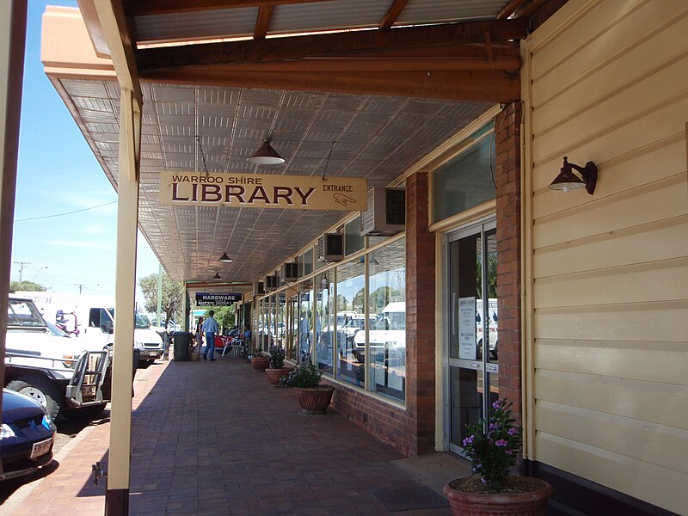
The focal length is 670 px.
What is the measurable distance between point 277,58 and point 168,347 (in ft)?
87.2

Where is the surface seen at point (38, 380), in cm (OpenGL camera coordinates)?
(-433, -173, -943)

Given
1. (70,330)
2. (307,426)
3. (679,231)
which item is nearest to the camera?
(679,231)

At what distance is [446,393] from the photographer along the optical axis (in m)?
7.30

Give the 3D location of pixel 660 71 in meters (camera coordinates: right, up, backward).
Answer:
(1.76, 1.04, -3.71)

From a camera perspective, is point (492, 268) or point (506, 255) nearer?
point (506, 255)

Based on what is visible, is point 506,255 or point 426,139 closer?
point 506,255

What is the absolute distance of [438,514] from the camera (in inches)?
220

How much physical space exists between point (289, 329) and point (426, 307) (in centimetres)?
1194

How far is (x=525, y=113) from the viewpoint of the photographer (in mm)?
5133

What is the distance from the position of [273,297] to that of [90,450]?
599 inches

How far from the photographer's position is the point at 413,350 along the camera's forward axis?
756cm

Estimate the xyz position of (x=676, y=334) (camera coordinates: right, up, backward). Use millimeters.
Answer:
(1749, -405, -3506)

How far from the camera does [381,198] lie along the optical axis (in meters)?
8.12

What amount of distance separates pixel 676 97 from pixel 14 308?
993 cm

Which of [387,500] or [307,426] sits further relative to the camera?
[307,426]

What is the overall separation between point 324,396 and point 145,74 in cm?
732

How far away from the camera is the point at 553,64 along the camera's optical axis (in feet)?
15.8

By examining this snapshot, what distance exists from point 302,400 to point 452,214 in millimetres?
5347

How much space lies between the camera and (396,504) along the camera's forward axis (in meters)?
5.84

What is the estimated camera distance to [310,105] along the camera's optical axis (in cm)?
596

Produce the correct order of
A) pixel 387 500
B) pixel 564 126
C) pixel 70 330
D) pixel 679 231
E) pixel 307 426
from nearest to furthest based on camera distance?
1. pixel 679 231
2. pixel 564 126
3. pixel 387 500
4. pixel 307 426
5. pixel 70 330

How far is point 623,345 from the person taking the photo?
3928 millimetres
